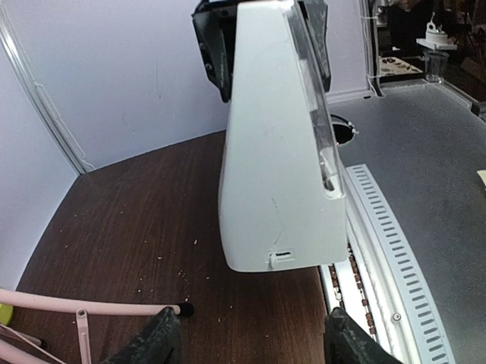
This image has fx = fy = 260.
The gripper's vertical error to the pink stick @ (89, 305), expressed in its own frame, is 10.1 cm down.
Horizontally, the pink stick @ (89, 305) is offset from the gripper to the left.
